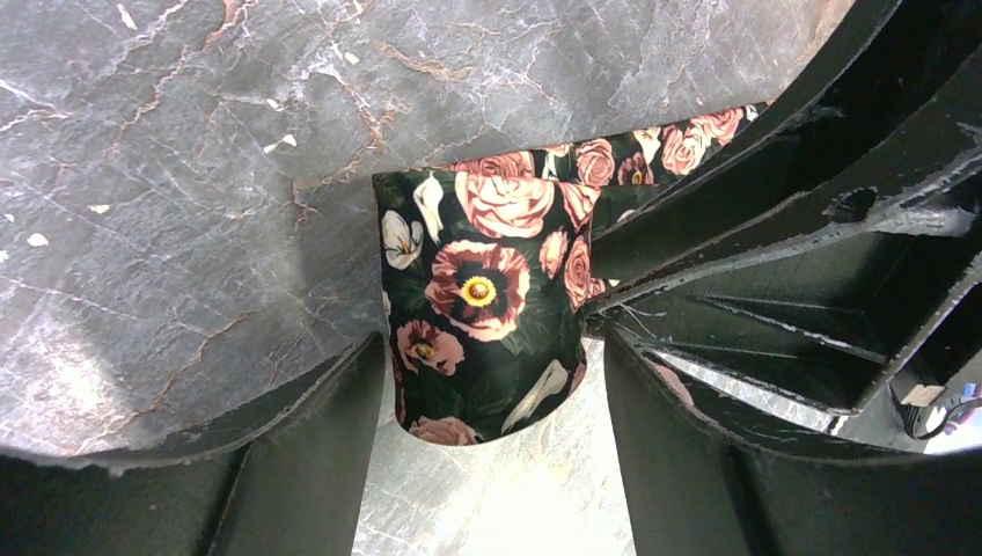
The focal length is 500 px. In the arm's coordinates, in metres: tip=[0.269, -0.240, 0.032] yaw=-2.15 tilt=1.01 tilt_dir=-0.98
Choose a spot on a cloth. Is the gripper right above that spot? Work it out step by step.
Cloth: pixel (489, 220)
Going straight down, the gripper lands at: (492, 341)
Gap right in the image ≈ -0.022 m
Gap up in the image ≈ 0.031 m
Image right, in the arm's axes = (cos(yaw), sin(yaw)) = (cos(-2.15), sin(-2.15)) = (-0.547, -0.837)
Image up, in the arm's axes = (-sin(yaw), cos(yaw)) = (0.837, -0.547)
Move = gap right × image right + gap up × image up = -0.022 × (-0.547, -0.837) + 0.031 × (0.837, -0.547) = (0.038, 0.001) m
Goal = tip + move = (0.269, -0.240) + (0.038, 0.001) = (0.307, -0.239) m
Length of the move = √(0.038² + 0.001²) = 0.038 m
Lined up (within 0.02 m)? 0.038 ≥ 0.02, so no
